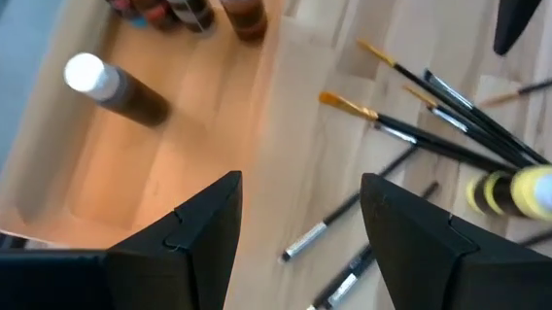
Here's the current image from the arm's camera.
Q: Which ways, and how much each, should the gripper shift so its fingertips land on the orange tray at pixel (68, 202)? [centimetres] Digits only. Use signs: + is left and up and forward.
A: (20.8, -10.5, 16.3)
